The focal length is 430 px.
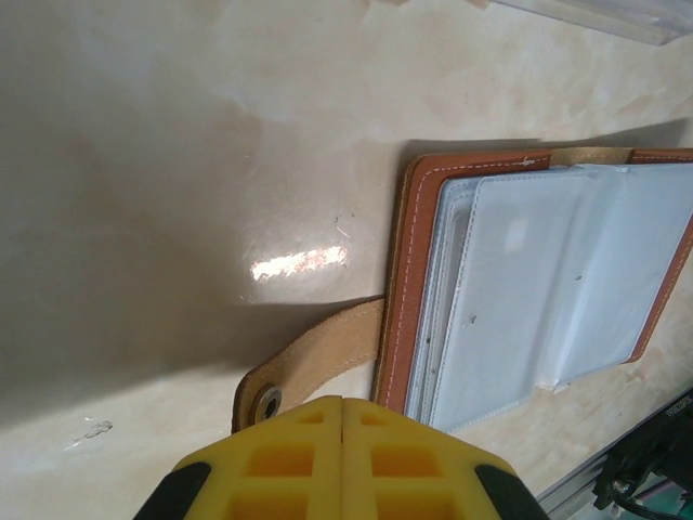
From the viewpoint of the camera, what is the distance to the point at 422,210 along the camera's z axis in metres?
0.113

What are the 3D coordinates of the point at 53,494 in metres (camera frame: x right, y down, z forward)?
(-0.064, 0.052, 0.095)

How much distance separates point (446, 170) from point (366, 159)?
0.077 feet

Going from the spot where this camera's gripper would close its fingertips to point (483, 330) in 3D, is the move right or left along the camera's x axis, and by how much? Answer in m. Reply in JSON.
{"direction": "right", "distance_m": 0.047}

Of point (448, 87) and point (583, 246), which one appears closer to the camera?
point (448, 87)

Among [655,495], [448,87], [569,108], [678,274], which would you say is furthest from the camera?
[655,495]

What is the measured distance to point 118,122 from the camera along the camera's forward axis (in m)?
0.073

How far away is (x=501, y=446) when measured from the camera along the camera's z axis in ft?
0.704

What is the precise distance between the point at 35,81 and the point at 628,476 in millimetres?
462

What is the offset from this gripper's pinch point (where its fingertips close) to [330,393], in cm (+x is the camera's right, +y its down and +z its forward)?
(-0.3, 0.5, 3.6)

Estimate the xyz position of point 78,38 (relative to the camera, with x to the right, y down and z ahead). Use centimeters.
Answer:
(-4.1, -3.5, 6.6)

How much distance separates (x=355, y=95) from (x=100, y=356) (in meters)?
0.078

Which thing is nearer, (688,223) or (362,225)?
(362,225)

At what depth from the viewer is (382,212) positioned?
0.112 m

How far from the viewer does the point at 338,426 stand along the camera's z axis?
0.249ft

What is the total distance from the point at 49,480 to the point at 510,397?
0.151 metres

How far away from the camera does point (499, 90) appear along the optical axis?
11.7 centimetres

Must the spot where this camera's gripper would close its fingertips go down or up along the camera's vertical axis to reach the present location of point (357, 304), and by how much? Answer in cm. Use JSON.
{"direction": "up", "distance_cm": 2.3}

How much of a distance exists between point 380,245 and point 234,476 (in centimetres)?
7.1

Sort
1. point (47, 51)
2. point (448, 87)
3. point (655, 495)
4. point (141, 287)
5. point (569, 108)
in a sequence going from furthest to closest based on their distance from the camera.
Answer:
point (655, 495) > point (569, 108) > point (448, 87) > point (141, 287) > point (47, 51)

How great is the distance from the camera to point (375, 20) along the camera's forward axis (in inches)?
3.54

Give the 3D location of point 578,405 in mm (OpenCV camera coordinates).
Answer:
(142, 84, 250)

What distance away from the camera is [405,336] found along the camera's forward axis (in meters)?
0.129

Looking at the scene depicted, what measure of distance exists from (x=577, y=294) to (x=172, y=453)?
0.152 metres

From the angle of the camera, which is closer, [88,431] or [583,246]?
[88,431]

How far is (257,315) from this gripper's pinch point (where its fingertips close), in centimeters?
3.2

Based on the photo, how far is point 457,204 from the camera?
11.5 centimetres
